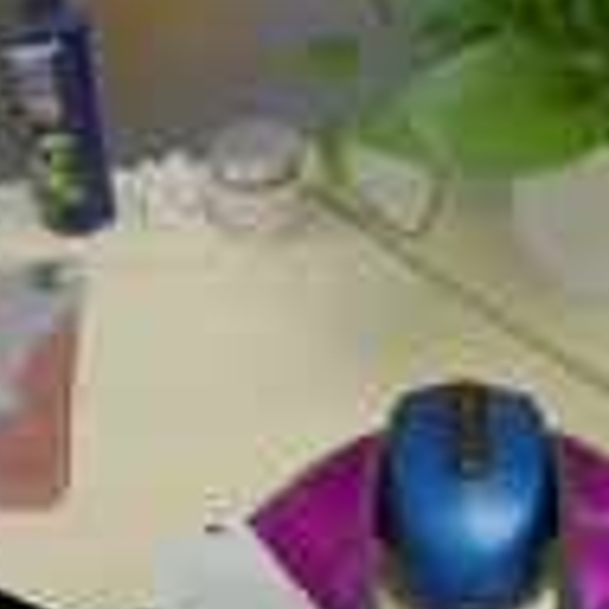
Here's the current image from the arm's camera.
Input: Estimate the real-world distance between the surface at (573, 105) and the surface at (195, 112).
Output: 45.6 cm
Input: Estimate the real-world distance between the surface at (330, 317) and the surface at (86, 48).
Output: 25.4 cm
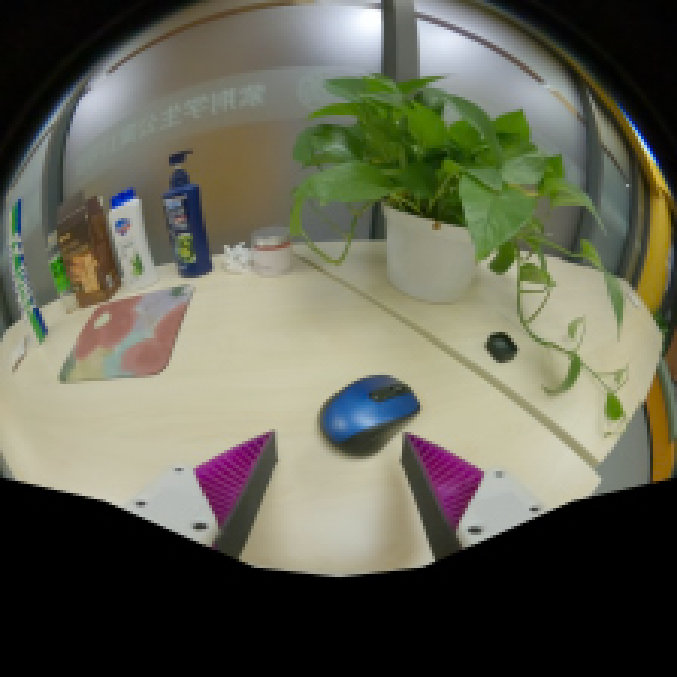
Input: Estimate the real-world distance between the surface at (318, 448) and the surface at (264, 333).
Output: 16.5 cm
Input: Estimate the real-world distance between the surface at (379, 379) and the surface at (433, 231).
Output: 19.4 cm
